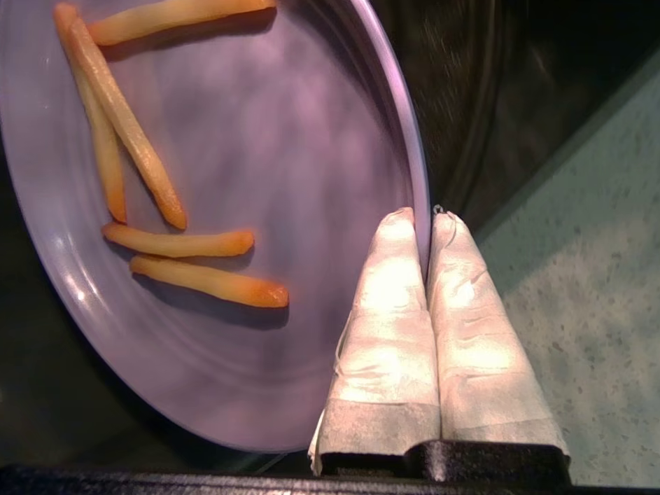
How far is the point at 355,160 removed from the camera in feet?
0.460

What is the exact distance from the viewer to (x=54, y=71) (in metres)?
0.189

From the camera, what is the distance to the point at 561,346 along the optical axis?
0.669ft

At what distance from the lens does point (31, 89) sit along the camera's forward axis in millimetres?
189

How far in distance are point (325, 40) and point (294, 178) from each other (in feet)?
0.146

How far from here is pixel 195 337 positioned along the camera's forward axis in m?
0.194

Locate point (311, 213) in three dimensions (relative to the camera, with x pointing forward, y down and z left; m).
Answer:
(0.155, -0.011, 0.006)

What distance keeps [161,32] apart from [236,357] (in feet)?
0.408

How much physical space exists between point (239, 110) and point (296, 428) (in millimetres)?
114

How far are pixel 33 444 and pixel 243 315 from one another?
0.556 ft

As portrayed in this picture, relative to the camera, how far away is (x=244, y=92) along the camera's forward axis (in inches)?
6.23

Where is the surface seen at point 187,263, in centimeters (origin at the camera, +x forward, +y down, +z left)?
(18.5, 0.6, 5.5)

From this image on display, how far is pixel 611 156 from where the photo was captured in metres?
0.176

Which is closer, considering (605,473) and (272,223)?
(272,223)

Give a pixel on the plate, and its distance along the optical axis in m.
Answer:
(241, 172), 0.168 m

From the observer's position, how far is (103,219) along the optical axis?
204 mm
